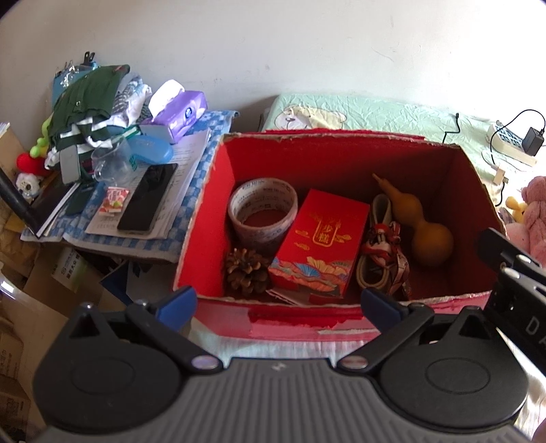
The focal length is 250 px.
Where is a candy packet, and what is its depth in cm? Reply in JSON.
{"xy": [114, 200], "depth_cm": 38.8}
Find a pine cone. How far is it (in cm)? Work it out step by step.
Pixel: (245, 269)
Edge pixels: (224, 272), (268, 273)
Size in pixels = √((268 − 224)² + (273 − 272)²) = 44 px
Physical size ≈ 5.0 cm
Distance = focal length × physical size ÷ size in pixels = 250 × 5.0 ÷ 44 = 28.4 cm
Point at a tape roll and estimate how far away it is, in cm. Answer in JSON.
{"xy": [262, 210], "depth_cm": 35.6}
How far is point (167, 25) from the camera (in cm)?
44.3
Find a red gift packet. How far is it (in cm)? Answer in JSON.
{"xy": [322, 243], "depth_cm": 27.2}
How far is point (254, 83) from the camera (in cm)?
58.2
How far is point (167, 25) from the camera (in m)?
0.442
